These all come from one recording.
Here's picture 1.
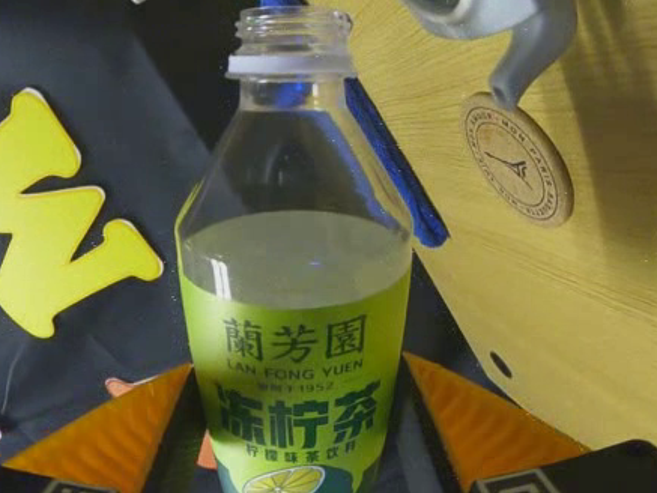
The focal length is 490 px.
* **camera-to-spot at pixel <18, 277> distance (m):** 0.622
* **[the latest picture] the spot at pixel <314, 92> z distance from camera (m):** 0.105
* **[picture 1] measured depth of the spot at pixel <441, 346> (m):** 0.802
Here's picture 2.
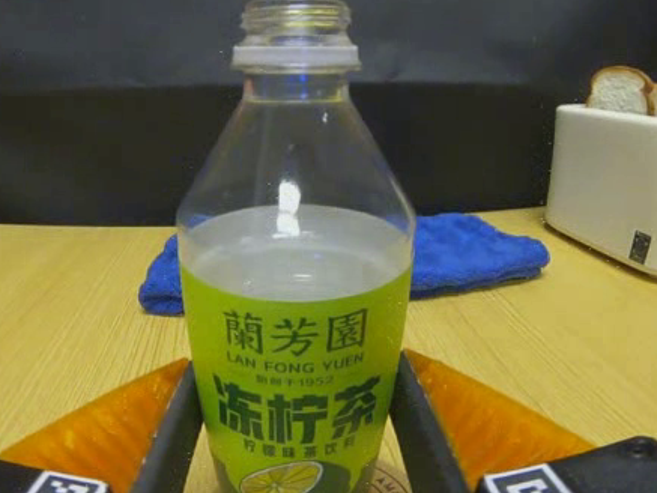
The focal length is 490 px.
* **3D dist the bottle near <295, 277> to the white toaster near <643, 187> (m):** 0.386
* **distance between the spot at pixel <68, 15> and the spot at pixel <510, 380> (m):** 0.592
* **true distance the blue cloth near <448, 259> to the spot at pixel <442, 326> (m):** 0.077
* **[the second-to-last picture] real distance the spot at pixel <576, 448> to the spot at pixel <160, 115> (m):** 0.614
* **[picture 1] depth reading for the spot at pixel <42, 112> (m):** 0.550
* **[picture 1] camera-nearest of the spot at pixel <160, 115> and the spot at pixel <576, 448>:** spot at pixel <576, 448>
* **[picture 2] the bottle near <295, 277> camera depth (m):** 0.100
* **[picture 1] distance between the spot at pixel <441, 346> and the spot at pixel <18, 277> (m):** 0.694
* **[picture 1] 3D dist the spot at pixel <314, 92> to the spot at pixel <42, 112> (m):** 0.611
